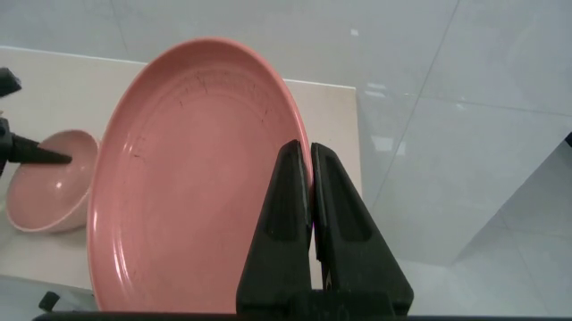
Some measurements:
Q1. How far off is the surface at column 256, row 168 from whoever took this picture (centimetres)?
A1. The depth is 14.6 centimeters.

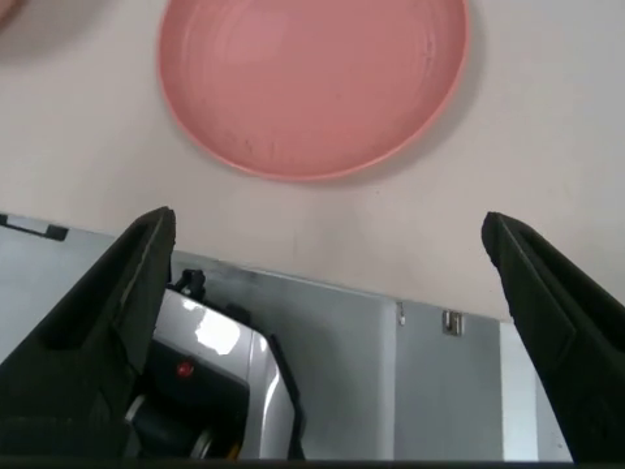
Q2. How far off is the surface at column 341, row 189 from whoever took this picture (centimetres)?
A2. The depth is 26.0 centimeters.

